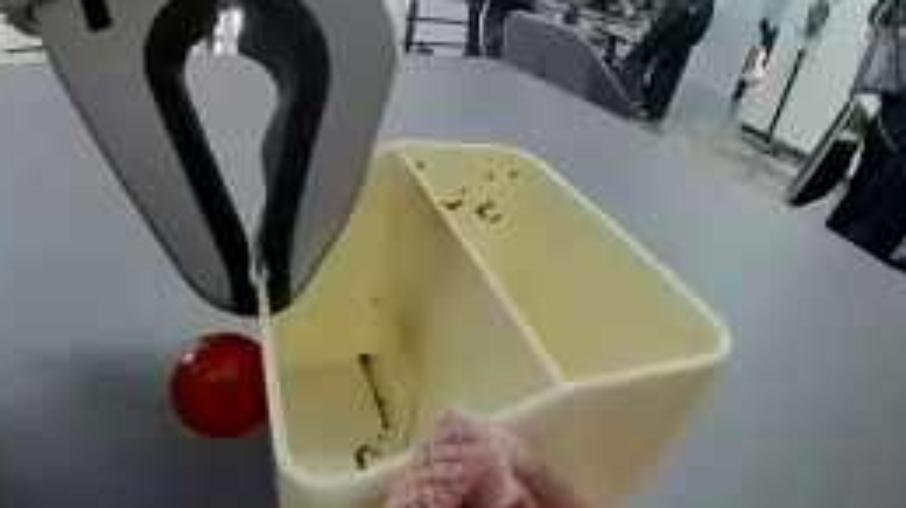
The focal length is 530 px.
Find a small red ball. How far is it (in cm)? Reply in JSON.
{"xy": [222, 373], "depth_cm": 13.8}
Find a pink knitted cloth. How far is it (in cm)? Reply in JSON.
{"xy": [470, 485], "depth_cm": 9.0}
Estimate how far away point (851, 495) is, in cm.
20.5
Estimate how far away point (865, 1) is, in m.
3.24
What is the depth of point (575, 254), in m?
0.19
